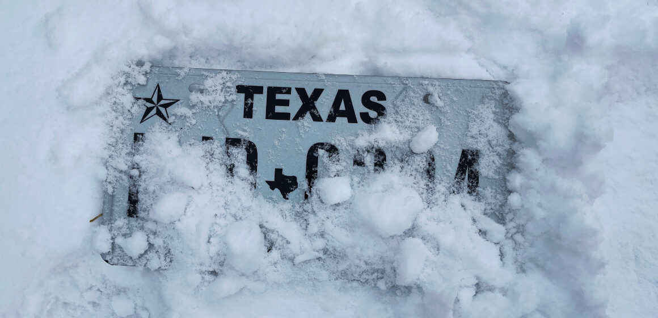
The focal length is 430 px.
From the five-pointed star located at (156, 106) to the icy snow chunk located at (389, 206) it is 20.3 centimetres.
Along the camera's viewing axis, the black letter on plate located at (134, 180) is 35.1 centimetres out.
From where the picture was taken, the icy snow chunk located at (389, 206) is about 32.8 centimetres away.
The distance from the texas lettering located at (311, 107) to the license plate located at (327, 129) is 2.2 centimetres.
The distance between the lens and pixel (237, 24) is 36.1 centimetres.
